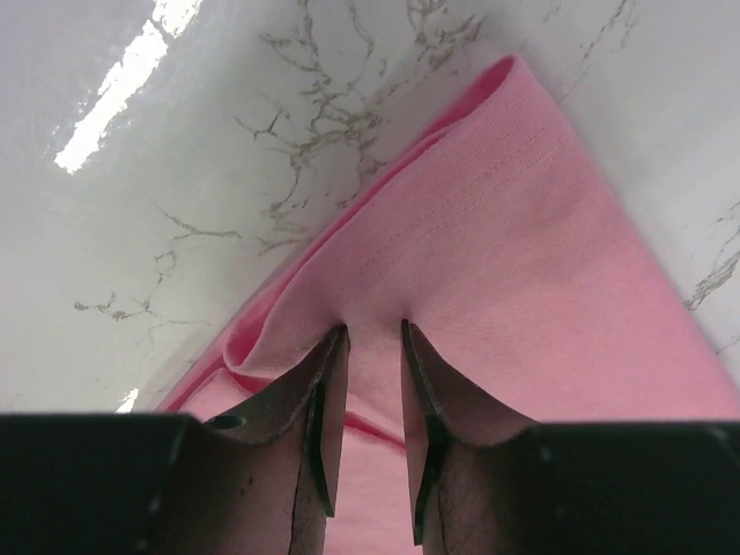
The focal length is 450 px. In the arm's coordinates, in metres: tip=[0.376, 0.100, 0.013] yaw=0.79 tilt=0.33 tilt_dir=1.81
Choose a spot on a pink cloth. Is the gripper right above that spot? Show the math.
Pink cloth: pixel (494, 239)
Going straight down, the gripper lands at: (370, 332)
Offset right in the image ≈ 0.038 m
Offset up in the image ≈ 0.032 m
Image right, in the arm's axes = (cos(yaw), sin(yaw)) = (cos(0.79), sin(0.79)) = (0.704, 0.710)
Image up, in the arm's axes = (-sin(yaw), cos(yaw)) = (-0.710, 0.704)
Move = offset right * image right + offset up * image up = 0.038 * (0.704, 0.710) + 0.032 * (-0.710, 0.704) = (0.004, 0.050) m
New position = tip + move = (0.376, 0.100) + (0.004, 0.050) = (0.380, 0.150) m
Length of the move = sqrt(0.004^2 + 0.050^2) = 0.050 m
Lined up (within 0.02 m)? 0.050 >= 0.02, so no
